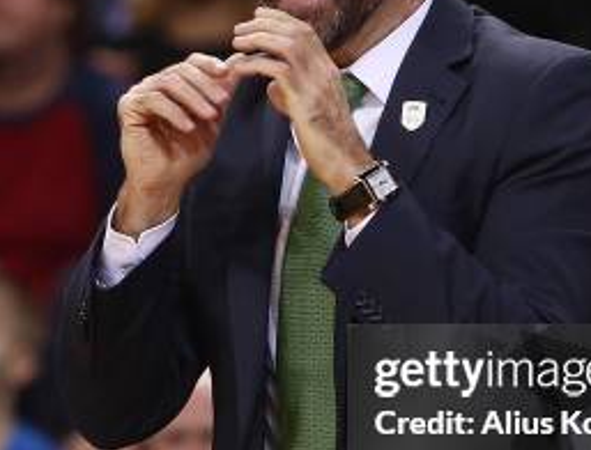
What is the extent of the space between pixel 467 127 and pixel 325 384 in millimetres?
321

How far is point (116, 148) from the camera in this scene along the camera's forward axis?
1466 cm

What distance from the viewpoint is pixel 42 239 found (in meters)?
14.7

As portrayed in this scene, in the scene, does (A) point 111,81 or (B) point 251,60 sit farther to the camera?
(A) point 111,81

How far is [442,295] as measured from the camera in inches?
224

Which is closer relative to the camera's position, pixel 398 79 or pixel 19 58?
pixel 398 79

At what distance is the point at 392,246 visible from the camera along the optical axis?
18.6ft

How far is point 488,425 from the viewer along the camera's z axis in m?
5.92

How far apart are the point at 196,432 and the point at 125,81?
12.0 ft

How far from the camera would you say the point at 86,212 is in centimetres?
1463

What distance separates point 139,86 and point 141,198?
0.47 feet

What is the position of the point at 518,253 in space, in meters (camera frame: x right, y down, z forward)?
(0.24, 0.03, 5.93)

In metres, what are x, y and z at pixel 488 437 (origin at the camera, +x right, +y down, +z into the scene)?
(0.20, 0.22, 5.93)

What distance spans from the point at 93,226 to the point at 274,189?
330 inches

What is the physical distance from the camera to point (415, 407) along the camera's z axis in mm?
5889

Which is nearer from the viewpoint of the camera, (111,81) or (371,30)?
(371,30)

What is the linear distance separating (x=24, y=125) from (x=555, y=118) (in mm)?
8823

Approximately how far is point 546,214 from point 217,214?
48cm

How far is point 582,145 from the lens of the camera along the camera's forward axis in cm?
606

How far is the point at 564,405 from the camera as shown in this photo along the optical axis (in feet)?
19.5

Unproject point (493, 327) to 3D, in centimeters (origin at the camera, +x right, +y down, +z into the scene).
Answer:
(20, 10, 573)
